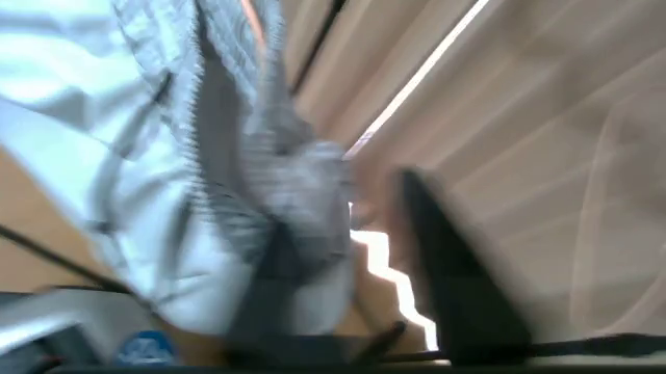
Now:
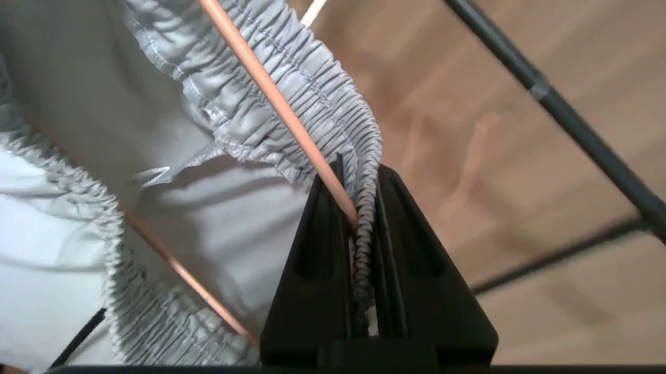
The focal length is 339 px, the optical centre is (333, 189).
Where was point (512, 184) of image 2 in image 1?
out of view
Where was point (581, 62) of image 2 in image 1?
out of view
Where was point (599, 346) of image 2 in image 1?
out of view
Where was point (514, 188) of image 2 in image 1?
out of view
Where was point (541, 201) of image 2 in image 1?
out of view
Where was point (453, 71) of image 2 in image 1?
out of view
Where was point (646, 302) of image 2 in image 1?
out of view
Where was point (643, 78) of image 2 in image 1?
out of view
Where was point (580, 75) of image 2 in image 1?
out of view
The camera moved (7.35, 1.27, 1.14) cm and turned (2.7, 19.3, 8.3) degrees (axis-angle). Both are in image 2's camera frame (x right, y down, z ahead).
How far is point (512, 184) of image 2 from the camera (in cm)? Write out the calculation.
Same point in image 1: out of view, so can't triangulate
Depth by eye ≈ 70.7 cm
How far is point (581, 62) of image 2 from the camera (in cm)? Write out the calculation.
Same point in image 1: out of view, so can't triangulate
Depth by eye ≈ 55.5 cm
